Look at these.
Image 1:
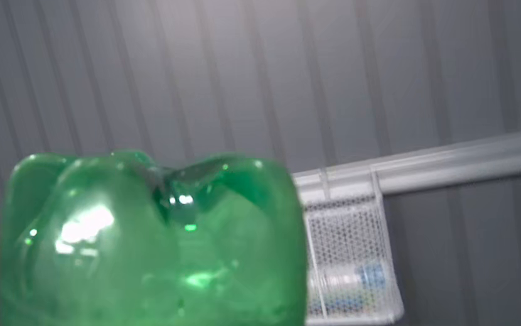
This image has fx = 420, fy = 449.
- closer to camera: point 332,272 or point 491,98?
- It looks like point 332,272 is nearer.
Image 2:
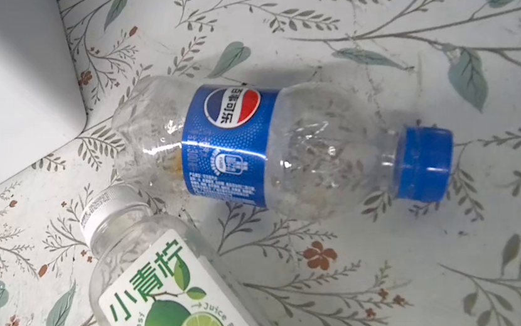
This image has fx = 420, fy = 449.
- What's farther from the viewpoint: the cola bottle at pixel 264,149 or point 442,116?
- Point 442,116 sits farther back.
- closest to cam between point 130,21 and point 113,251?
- Point 113,251 is nearer the lens.
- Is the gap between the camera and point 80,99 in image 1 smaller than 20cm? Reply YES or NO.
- NO.
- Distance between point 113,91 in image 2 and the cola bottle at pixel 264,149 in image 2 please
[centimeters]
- I get 16.0cm.
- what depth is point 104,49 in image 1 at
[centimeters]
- Estimated at 54.3cm.
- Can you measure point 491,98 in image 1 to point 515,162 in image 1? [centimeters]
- It comes to 6.4cm.
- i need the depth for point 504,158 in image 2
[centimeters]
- Maybe 23.0cm.
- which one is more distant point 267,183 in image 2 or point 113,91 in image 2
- Point 113,91 in image 2 is the more distant one.
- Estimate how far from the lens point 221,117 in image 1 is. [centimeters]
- Around 53.9cm.
